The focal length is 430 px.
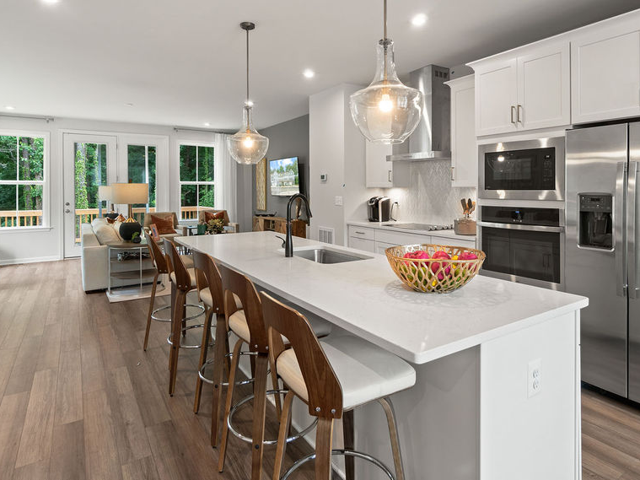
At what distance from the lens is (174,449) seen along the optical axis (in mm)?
2105

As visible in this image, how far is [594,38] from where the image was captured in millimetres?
2587

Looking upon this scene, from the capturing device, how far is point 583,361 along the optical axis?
270 cm

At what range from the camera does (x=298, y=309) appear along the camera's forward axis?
228 cm

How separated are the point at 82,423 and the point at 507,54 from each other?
3.67 metres

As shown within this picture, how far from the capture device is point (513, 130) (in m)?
3.12

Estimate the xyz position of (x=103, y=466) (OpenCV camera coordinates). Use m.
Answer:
(-0.98, 1.03, 1.98)

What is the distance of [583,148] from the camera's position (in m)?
2.60

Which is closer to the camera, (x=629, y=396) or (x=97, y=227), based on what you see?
(x=629, y=396)

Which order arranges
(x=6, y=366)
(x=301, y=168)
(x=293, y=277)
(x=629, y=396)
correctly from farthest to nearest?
1. (x=301, y=168)
2. (x=6, y=366)
3. (x=629, y=396)
4. (x=293, y=277)

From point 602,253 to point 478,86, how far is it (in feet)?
5.39

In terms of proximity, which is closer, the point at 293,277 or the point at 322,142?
the point at 293,277

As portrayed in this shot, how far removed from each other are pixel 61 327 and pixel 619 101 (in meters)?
4.77

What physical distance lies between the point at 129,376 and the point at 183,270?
0.95m

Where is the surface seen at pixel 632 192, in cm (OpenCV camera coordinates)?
(176, -27, 234)

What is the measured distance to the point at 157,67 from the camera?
15.1 ft

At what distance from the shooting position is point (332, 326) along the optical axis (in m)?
1.98

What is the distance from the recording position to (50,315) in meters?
4.49

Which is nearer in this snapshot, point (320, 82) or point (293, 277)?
point (293, 277)

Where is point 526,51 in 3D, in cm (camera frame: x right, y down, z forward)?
(148, -135, 300)

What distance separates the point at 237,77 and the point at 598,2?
3.56 m

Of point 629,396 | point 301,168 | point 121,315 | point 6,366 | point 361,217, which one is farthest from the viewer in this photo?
point 301,168

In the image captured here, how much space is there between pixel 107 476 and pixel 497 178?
304 cm
